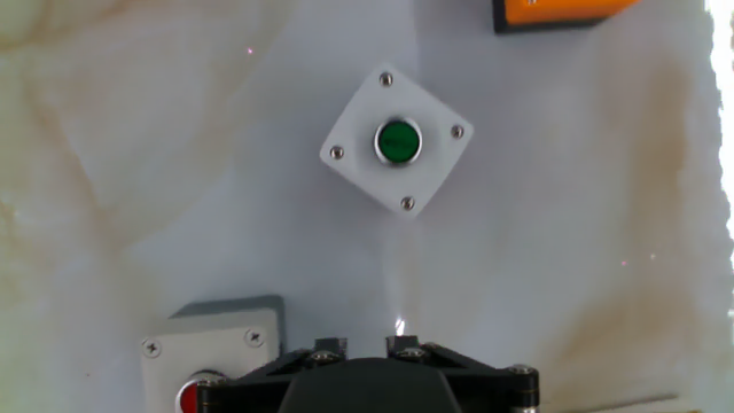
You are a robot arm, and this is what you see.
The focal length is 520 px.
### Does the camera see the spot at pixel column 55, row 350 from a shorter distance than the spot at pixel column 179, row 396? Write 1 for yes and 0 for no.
0

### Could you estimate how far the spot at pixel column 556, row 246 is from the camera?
About 0.398 m

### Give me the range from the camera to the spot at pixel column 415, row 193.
About 0.317 m

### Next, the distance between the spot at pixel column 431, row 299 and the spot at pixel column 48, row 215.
About 0.290 m

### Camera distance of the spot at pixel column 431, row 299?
About 0.397 m

